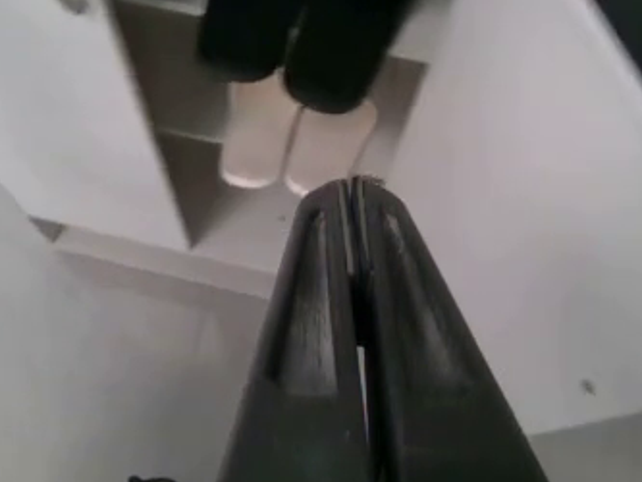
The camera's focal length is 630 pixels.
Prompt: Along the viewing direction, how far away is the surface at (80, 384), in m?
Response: It's about 1.140 m away.

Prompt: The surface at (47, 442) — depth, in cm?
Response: I'd estimate 110.1 cm.

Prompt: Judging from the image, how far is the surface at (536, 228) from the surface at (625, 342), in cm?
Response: About 8.8 cm, straight-line.

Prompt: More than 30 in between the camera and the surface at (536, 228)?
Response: No.

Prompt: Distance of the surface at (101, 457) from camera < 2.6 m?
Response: Yes.

